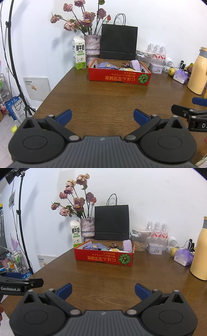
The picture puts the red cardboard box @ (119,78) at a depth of 482 millimeters.
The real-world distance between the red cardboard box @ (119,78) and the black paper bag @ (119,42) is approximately 292 millimeters.
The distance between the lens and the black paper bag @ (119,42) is 612 millimeters.
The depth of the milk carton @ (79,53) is 610 millimeters.
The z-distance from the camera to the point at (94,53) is 646 millimeters.
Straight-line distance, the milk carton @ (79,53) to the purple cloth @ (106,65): 216 millimeters.
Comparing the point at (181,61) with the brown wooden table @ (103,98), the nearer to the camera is the brown wooden table @ (103,98).
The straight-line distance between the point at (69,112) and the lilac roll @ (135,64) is 570 millimeters.
